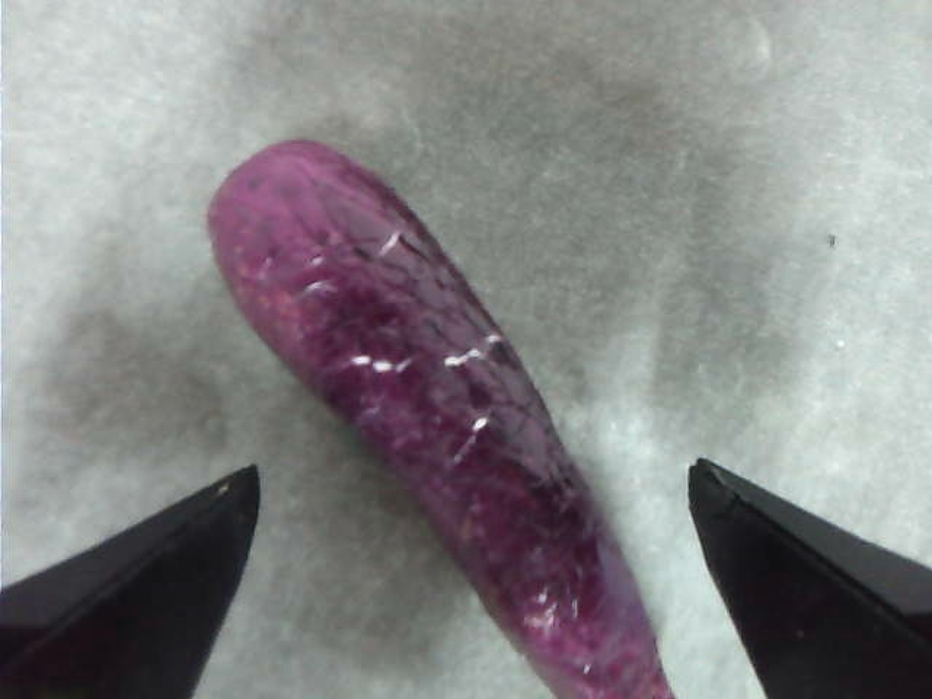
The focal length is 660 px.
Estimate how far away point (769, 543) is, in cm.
10.4
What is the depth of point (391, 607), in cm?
15.6
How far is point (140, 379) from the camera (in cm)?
14.4
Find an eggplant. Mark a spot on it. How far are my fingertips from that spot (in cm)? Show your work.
Where the fingertips would meet: at (476, 484), depth ≈ 13.3 cm
Eggplant: at (424, 408), depth ≈ 12.1 cm
Forward = object depth - fingertip depth = 12.1 - 13.3 = -1.2 cm
Right of the fingertips ≈ -1.0 cm
Down from the fingertips ≈ -1.6 cm
Distance = √(forward² + right² + down²) = √((-1.2)² + (-1.0)² + (-1.6)²) = 2.2 cm
